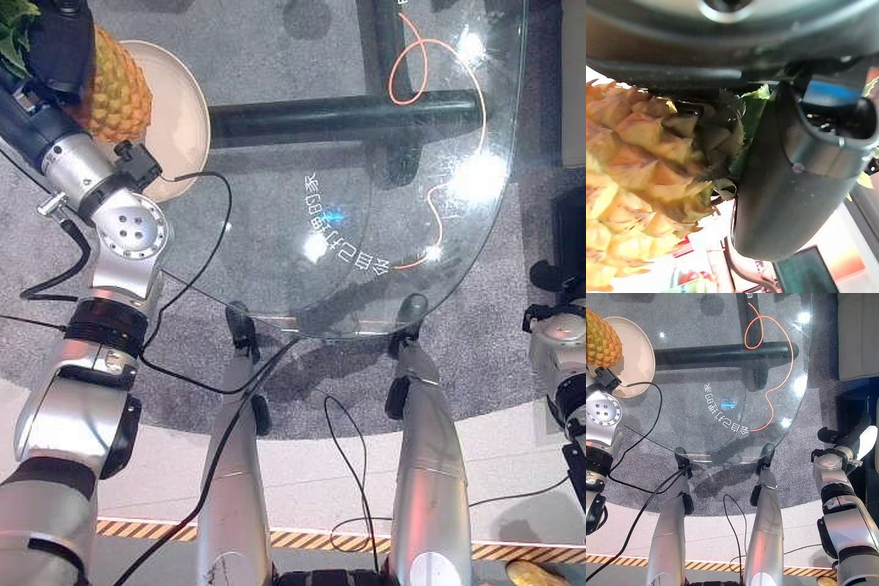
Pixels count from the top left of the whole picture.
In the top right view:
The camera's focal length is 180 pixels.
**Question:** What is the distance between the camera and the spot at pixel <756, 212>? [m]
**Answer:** 0.070 meters

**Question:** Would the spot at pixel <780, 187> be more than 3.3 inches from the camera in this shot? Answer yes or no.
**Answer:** no

